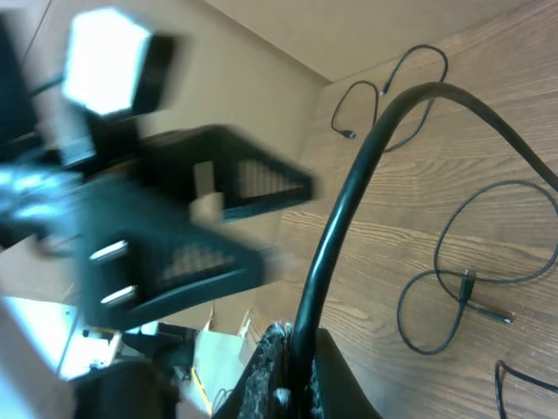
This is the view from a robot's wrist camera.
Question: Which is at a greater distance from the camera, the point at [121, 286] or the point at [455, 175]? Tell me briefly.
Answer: The point at [455, 175], I'd say.

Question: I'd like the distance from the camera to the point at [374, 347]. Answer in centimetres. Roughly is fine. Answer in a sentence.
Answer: It's 62 centimetres away.

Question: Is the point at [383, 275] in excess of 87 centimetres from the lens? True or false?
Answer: False

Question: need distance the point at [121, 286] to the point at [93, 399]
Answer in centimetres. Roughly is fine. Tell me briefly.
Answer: Best guess: 26 centimetres.

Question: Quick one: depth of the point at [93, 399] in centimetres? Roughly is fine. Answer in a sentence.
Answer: It's about 35 centimetres away.

